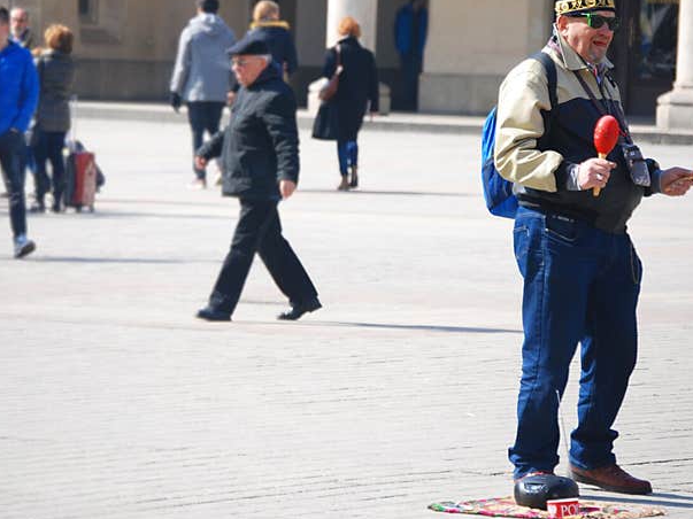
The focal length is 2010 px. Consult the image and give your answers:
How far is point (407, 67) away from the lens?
33.4m

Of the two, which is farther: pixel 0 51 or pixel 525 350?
pixel 0 51

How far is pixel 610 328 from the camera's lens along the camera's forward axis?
6.76 metres

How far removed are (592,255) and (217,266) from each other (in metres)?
6.58

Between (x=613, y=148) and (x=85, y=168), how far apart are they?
10.1 meters

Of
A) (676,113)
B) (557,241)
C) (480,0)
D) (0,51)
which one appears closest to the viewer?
(557,241)

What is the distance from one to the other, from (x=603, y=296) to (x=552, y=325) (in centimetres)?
22

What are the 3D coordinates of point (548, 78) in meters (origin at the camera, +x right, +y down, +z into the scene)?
(0.66, -0.59, 6.59)

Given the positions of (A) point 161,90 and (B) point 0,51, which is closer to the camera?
(B) point 0,51

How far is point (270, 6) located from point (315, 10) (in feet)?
51.8

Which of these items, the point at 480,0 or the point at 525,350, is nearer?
the point at 525,350

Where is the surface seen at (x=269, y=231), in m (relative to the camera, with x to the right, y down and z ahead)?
(-0.41, -0.15, 10.80)

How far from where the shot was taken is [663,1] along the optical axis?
3032 cm

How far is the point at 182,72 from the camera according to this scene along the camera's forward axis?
758 inches

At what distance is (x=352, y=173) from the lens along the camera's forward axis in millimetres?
18619

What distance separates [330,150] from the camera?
78.8 ft

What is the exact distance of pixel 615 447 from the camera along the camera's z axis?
7571 mm

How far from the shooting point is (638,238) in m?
14.8

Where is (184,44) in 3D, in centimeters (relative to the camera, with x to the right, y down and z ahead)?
(-156, -207, 1931)

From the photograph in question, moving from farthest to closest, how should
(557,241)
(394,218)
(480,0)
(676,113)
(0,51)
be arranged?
(480,0) → (676,113) → (394,218) → (0,51) → (557,241)

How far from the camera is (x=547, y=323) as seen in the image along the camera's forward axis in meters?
6.63

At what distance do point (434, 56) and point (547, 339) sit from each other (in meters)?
24.4

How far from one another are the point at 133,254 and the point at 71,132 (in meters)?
7.58
